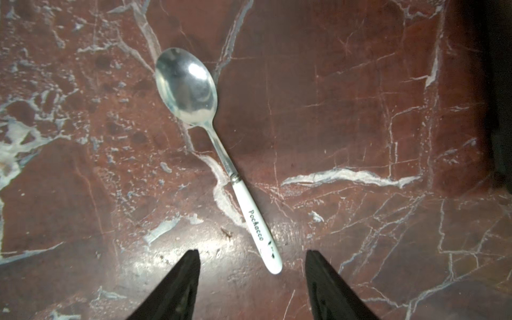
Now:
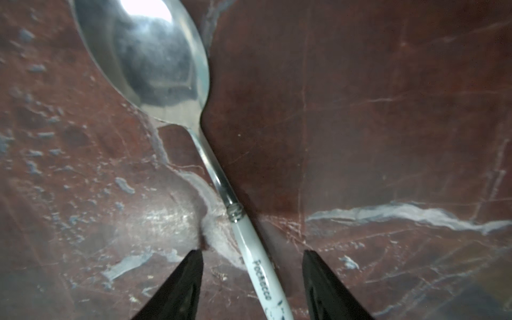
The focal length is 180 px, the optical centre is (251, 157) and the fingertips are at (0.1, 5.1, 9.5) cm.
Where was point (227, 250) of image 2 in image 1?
[231, 212]
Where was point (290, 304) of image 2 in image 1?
[277, 246]
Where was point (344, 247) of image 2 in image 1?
[310, 204]
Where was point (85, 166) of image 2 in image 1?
[143, 156]
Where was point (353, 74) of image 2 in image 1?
[294, 92]
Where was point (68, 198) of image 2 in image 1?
[129, 179]
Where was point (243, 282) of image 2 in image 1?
[244, 238]
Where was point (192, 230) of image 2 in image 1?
[208, 197]
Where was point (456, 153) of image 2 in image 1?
[364, 133]
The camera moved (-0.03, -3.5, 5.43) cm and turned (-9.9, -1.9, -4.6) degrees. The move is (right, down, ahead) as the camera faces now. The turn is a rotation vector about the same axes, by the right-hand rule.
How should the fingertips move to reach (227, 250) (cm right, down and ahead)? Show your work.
Same point in image 1: (231, 212)
Lens distortion: small
With the camera's turn undone = (231, 212) rotated by (9.9, 1.9, 4.6) degrees = (235, 178)
Disparity in y = 178 − 250 = -72 px
Pixels from centre = 178 − 157 = 21 px
Depth = (focal length × move down − pixels from centre × move ahead) / disparity = (180 × (-3.5) − 21 × 5.43) / (-72) = (-630 − 114.03) / (-72) = -744.03 / (-72) = 10.3 cm
Right of the camera ≈ -1.4 cm
Down from the camera ≈ 5.0 cm
Offset = (right, down, depth) − fingertips = (-1.4, 5.0, 10.3) − (0.1, 5.1, 9.5) = (-1.5, -0.1, 0.8) cm
Between the fingers? maybe
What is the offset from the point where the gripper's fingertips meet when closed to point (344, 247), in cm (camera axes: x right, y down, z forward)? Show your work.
Same point in image 1: (310, 204)
Lens distortion: small
With the camera's turn undone = (310, 204) rotated by (9.9, 1.9, 4.6) degrees = (312, 177)
Disparity in y = 177 − 247 = -70 px
Pixels from centre = 177 − 157 = 20 px
Depth = (focal length × move down − pixels from centre × move ahead) / disparity = (180 × (-3.5) − 20 × 5.43) / (-70) = (-630 − 108.6) / (-70) = -738.6 / (-70) = 10.6 cm
Right of the camera ≈ 5.5 cm
Down from the camera ≈ 5.0 cm
Offset = (right, down, depth) − fingertips = (5.5, 5.0, 10.6) − (0.1, 5.1, 9.5) = (5.4, -0.1, 1.1) cm
Between the fingers? no
